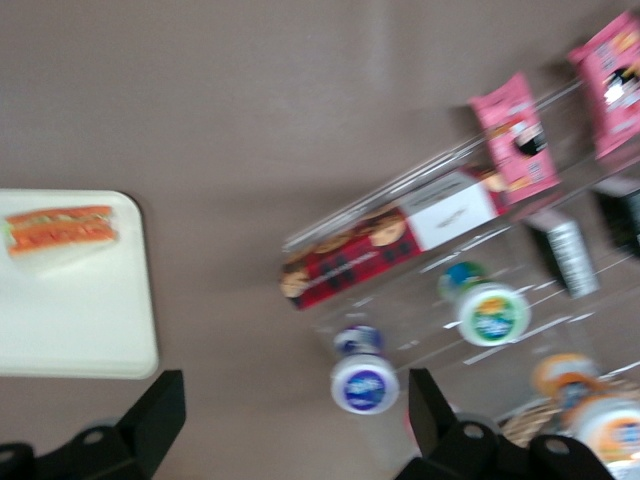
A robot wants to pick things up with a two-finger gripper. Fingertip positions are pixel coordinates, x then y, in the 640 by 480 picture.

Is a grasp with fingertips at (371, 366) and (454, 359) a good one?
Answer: No

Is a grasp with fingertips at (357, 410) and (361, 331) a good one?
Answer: Yes

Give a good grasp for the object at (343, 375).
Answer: [[323, 375], [405, 368]]

